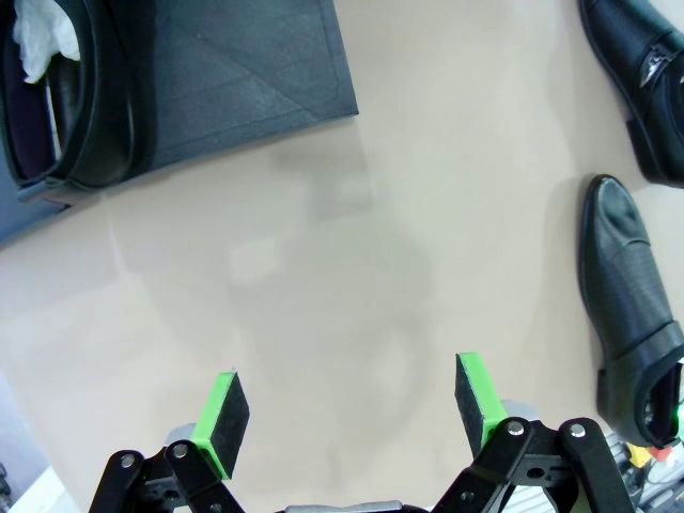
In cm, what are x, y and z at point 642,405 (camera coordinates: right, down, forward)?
(26.7, 12.7, 25.5)

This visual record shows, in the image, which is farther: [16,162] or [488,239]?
[488,239]

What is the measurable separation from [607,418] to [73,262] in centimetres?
55.4

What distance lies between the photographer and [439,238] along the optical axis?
30.8cm

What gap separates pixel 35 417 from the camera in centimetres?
31.7

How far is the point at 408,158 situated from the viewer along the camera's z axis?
29.7cm

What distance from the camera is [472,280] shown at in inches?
12.40

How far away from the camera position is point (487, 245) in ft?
1.020

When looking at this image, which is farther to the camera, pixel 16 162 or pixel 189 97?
pixel 189 97

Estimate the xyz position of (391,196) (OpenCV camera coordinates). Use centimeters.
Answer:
(3.8, -5.3, 30.1)

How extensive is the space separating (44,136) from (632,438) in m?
0.531

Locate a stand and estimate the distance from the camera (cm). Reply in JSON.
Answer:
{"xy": [246, 75], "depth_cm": 21.6}

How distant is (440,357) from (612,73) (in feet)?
1.056

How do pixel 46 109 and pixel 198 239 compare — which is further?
pixel 198 239

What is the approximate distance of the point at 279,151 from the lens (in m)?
0.291

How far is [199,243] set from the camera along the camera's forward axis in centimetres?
29.9

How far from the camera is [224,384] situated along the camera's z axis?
12.2 cm

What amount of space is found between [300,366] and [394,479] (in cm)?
15.7
